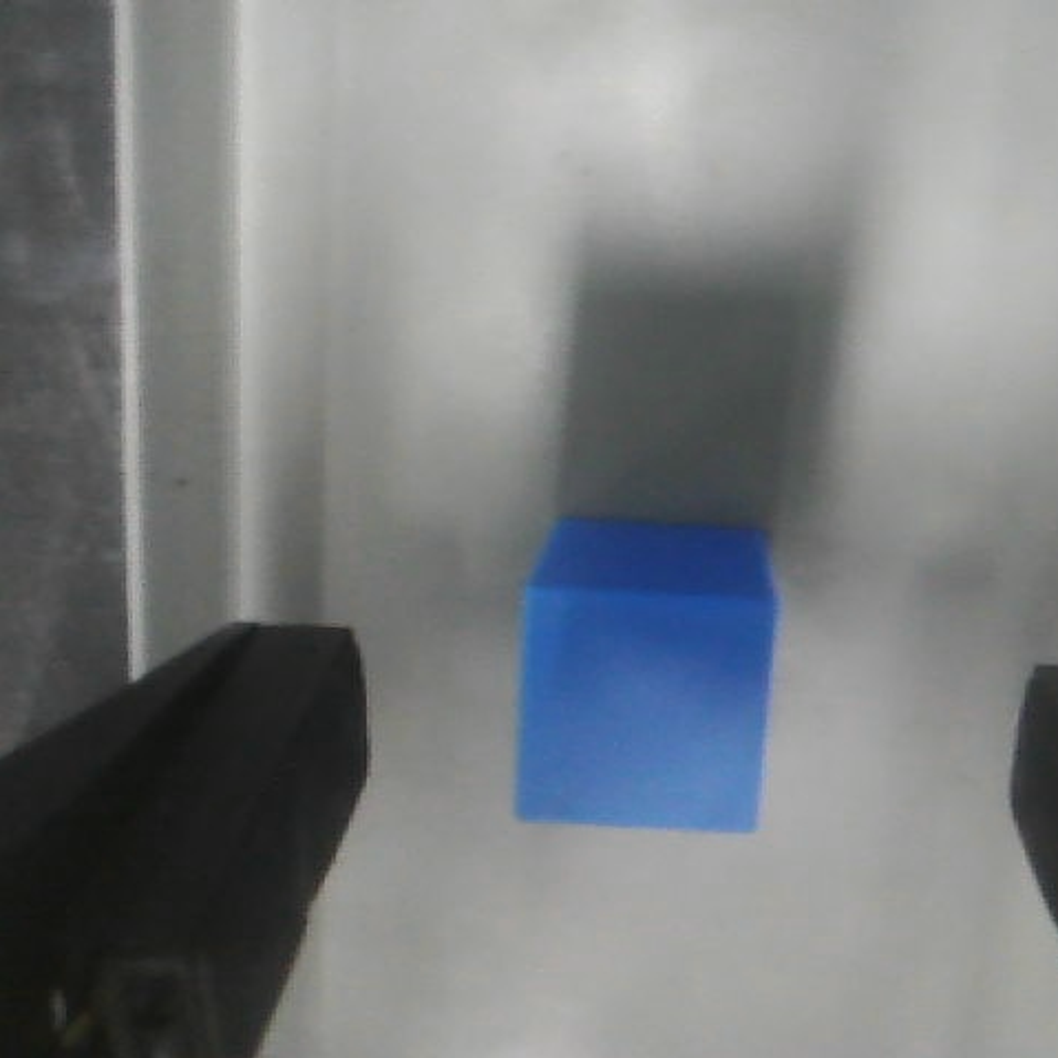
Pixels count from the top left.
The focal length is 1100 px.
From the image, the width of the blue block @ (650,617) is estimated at 3 cm.
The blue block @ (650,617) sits 15 cm from the camera.
